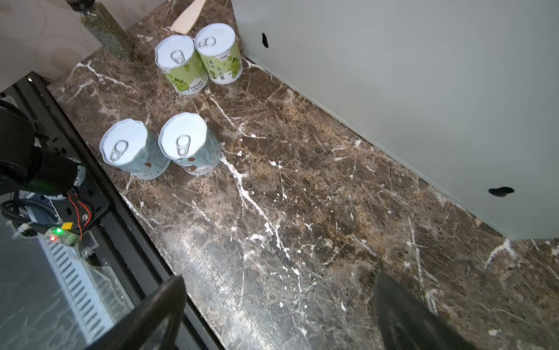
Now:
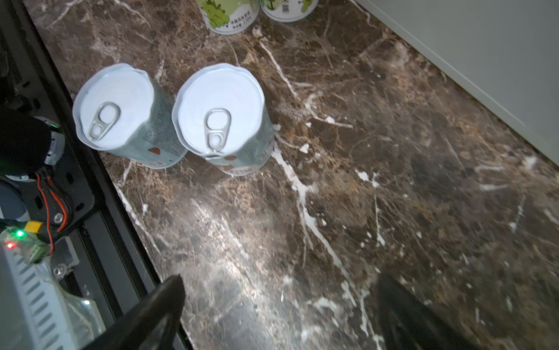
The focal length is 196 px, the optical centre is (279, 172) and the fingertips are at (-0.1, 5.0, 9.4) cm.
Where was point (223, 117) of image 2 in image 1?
[186, 139]
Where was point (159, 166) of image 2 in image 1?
[150, 176]
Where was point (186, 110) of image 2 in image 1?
[165, 138]
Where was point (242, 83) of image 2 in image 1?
[196, 121]
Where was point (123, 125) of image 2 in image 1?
[130, 151]
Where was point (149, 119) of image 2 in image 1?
[145, 145]
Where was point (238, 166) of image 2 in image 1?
[199, 166]
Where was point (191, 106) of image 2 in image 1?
[168, 136]
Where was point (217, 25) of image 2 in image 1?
[182, 90]
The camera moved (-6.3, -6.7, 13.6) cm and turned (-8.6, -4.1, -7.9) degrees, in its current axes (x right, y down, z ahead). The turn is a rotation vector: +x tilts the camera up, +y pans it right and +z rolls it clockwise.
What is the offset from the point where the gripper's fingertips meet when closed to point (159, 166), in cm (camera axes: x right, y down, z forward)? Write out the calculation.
Match in image 1: (150, 176)
Lens distortion: small
Corrected for the turn = (150, 176) rotated by (8.6, 4.1, 7.9) degrees = (170, 131)
Shift in y = 131 − 166 = -35 px
Pixels from centre = 131 − 172 = -41 px
Depth = (focal length × move down − pixels from centre × move ahead) / shift = (196 × (-6.7) − (-41) × 13.6) / (-35) = (-1313.2 − (-557.6)) / (-35) = -755.6 / (-35) = 21.6 cm
Right of the camera = (x − centre x) × depth / focal length = (159 − 279) × 21.6 / 196 = -13.2 cm
Down from the camera = (y − centre y) × depth / focal length = (166 − 172) × 21.6 / 196 = -0.7 cm
From the fingertips = (right, down, depth) − fingertips = (-13.2, -0.7, 21.6) − (-0.1, 5.0, 9.4) = (-13.1, -5.7, 12.2) cm
Between the fingers? no
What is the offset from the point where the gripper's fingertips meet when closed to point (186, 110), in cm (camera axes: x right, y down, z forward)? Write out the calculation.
Match in image 1: (165, 138)
Lens distortion: small
Corrected for the turn = (165, 138) rotated by (8.6, 4.1, 7.9) degrees = (186, 94)
Shift in y = 94 − 110 = -16 px
Pixels from centre = 94 − 172 = -78 px
Depth = (focal length × move down − pixels from centre × move ahead) / shift = (196 × (-6.7) − (-78) × 13.6) / (-16) = (-1313.2 − (-1060.8)) / (-16) = -252.4 / (-16) = 15.8 cm
Right of the camera ≈ -7.5 cm
Down from the camera ≈ -4.7 cm
From the fingertips = (right, down, depth) − fingertips = (-7.5, -4.7, 15.8) − (-0.1, 5.0, 9.4) = (-7.4, -9.7, 6.4) cm
Between the fingers? no
